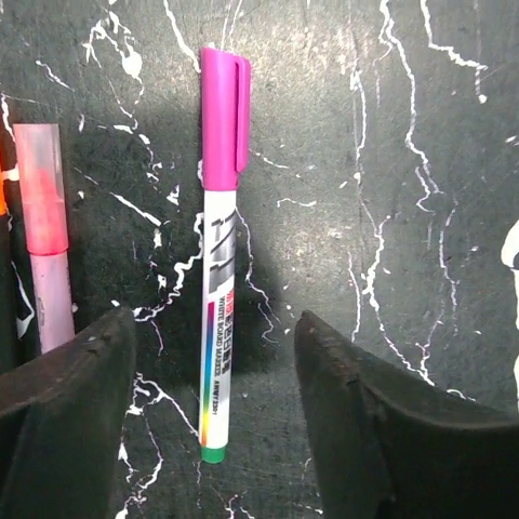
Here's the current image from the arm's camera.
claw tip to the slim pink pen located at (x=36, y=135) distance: 3 in
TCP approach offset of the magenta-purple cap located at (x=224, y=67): 2 in
